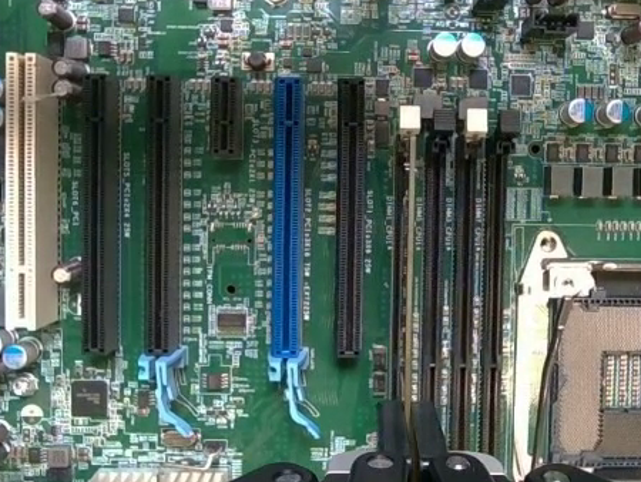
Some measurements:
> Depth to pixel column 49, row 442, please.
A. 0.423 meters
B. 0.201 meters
B. 0.201 meters
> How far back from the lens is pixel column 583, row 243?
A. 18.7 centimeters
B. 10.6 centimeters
A. 18.7 centimeters
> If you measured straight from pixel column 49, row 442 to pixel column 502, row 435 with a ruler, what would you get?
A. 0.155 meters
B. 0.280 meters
A. 0.155 meters
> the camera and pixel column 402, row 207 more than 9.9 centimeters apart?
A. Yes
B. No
A. Yes
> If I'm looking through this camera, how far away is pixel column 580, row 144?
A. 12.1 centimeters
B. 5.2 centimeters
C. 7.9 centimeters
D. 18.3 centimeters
D. 18.3 centimeters
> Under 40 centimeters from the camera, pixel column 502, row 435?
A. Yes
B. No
A. Yes
